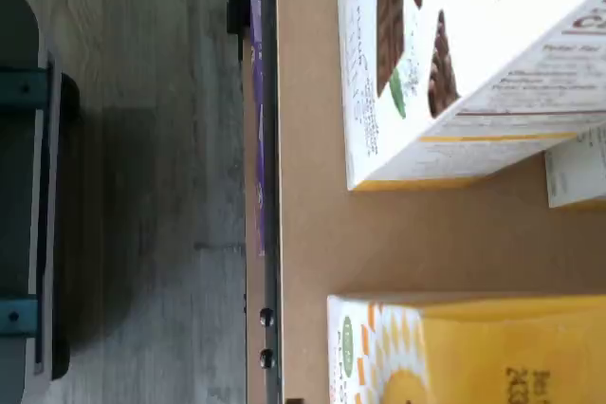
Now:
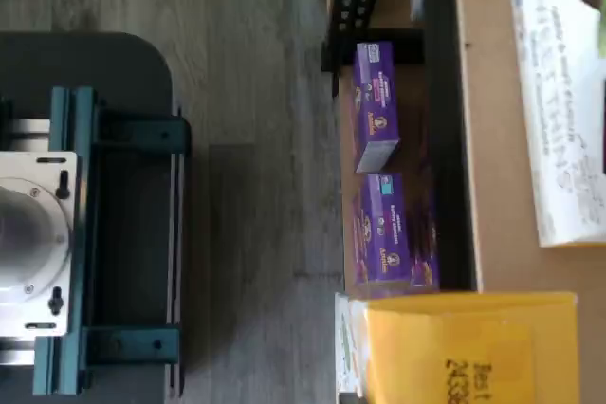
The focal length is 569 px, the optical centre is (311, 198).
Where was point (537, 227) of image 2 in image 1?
[345, 168]
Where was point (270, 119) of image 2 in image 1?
[172, 82]
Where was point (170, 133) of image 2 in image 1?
[31, 86]
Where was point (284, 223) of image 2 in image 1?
[186, 192]
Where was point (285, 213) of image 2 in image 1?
[187, 182]
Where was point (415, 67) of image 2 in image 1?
hidden
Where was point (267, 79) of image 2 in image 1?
[169, 39]
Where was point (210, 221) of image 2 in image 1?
[104, 190]
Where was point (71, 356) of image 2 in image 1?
out of view
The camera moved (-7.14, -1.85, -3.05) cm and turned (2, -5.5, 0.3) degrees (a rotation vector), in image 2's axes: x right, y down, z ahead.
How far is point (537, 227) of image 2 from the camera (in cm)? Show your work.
Same point in image 1: (345, 168)
Lens distortion: small
Without the rotation = (345, 168) rotated by (-2, 5.5, -0.3) degrees = (400, 187)
Parallax in x = 400 - 537 = -137 px
Pixels from centre = 400 - 311 = 89 px
Depth = (focal length * move right - pixels from centre * move ahead) / parallax = (569 * (-7.14) - 89 * (-3.05)) / (-137) = (-4062.66 - (-271.45)) / (-137) = -3791.21 / (-137) = 27.7 cm
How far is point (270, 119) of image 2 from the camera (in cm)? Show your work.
Same point in image 1: (172, 82)
Lens distortion: small
Without the rotation = (172, 82) rotated by (-2, 5.5, -0.3) degrees = (229, 105)
Parallax in x = 229 - 270 = -41 px
Pixels from centre = 229 - 311 = -82 px
Depth = (focal length * move right - pixels from centre * move ahead) / parallax = (569 * (-7.14) - (-82) * (-3.05)) / (-41) = (-4062.66 - 250.1) / (-41) = -4312.76 / (-41) = 105.2 cm
